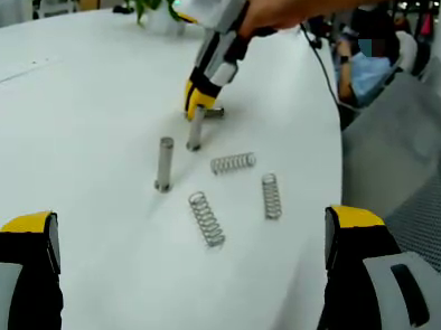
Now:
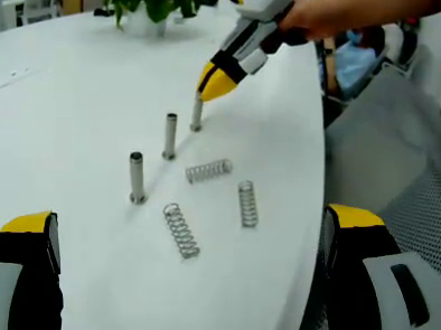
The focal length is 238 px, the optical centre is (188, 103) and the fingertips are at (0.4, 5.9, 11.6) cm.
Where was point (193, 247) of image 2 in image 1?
[219, 235]
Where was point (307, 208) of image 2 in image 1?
[323, 203]
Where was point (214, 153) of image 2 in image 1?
[236, 147]
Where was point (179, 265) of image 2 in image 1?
[202, 255]
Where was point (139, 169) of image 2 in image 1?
[168, 155]
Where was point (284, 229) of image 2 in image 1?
[305, 222]
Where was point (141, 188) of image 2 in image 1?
[168, 175]
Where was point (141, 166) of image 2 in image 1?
[171, 151]
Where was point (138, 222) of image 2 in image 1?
[160, 211]
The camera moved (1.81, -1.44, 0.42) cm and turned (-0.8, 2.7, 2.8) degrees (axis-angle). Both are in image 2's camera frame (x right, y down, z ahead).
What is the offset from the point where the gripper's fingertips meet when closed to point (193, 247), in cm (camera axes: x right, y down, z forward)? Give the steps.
Match in image 1: (219, 235)
Lens distortion: too large to triangulate
Estimated depth: about 18.1 cm
Right of the camera: about 0.4 cm
Down from the camera: about 12.6 cm
Offset = (right, down, depth) - fingertips = (0.4, 12.6, 18.1) - (0.4, 5.9, 11.6) = (0.0, 6.7, 6.5) cm
Between the fingers? no
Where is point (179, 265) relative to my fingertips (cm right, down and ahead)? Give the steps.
Match in image 1: (202, 255)
Lens distortion: too large to triangulate
Estimated depth: about 16.5 cm
Right of the camera: about -0.8 cm
Down from the camera: about 13.5 cm
Offset = (right, down, depth) - fingertips = (-0.8, 13.5, 16.5) - (0.4, 5.9, 11.6) = (-1.2, 7.6, 4.9) cm
Between the fingers? no
